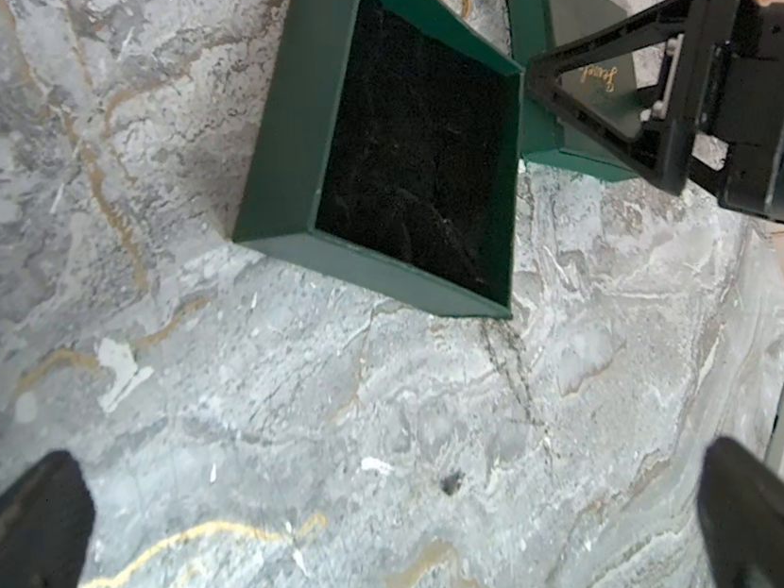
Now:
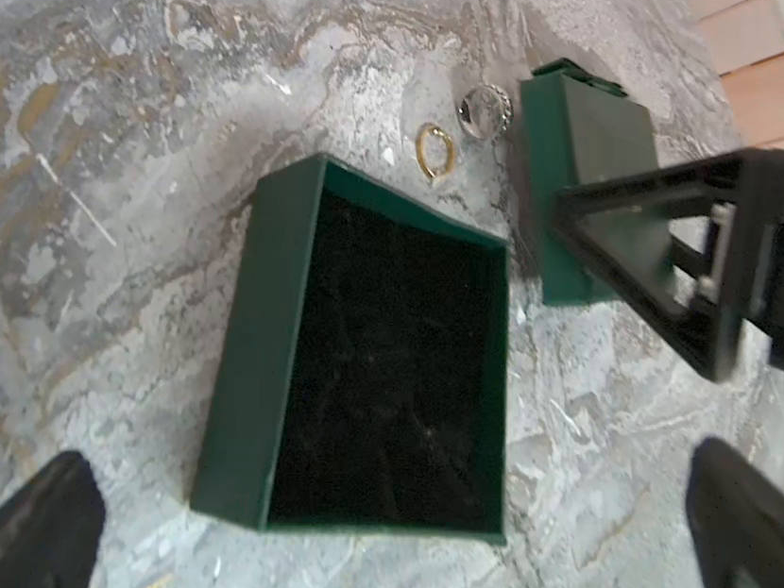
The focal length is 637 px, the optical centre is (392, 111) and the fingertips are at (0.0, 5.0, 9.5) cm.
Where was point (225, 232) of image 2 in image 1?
[266, 16]
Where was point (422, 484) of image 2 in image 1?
[438, 259]
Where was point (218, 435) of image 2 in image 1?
[259, 181]
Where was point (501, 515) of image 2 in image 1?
[507, 298]
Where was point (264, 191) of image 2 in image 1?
out of view
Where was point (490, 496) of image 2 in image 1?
[498, 283]
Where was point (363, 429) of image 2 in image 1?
[388, 203]
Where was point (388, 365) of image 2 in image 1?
[411, 156]
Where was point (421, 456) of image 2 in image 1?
[438, 237]
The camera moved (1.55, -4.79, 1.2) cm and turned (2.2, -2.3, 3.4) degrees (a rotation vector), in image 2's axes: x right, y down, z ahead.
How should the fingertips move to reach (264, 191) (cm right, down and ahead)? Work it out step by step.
In image 1: out of view, so can't triangulate
Estimated depth ~ 18.1 cm
Right of the camera ~ -3.6 cm
Down from the camera ~ 2.1 cm
Offset = (right, down, depth) - fingertips = (-3.6, 2.1, 18.1) - (0.0, 5.0, 9.5) = (-3.6, -2.9, 8.6) cm
Would closing now pinch that exact spot? no
